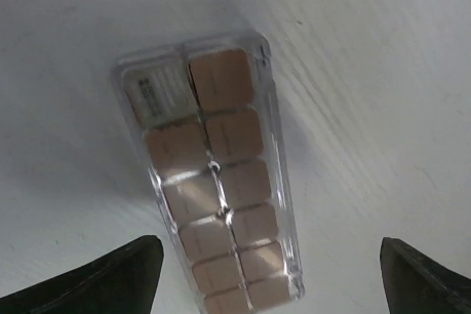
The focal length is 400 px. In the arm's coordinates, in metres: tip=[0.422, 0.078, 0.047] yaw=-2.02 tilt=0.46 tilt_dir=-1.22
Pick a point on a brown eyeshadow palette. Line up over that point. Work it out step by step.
Brown eyeshadow palette: pixel (199, 101)
Going straight down, the gripper lands at: (260, 226)
Error right in the picture ≈ -0.018 m
Error up in the picture ≈ 0.053 m
Picture right, in the arm's axes = (cos(yaw), sin(yaw)) = (cos(-2.02), sin(-2.02)) = (-0.434, -0.901)
Picture up, in the arm's axes = (-sin(yaw), cos(yaw)) = (0.901, -0.434)
Move = error right · picture right + error up · picture up = -0.018 · (-0.434, -0.901) + 0.053 · (0.901, -0.434) = (0.056, -0.007) m
New position = tip + move = (0.422, 0.078) + (0.056, -0.007) = (0.478, 0.071) m
Length of the move = √(0.056² + (-0.007)²) = 0.056 m
Lined up to begin with (within 0.02 m)? 0.056 ≥ 0.02, so no
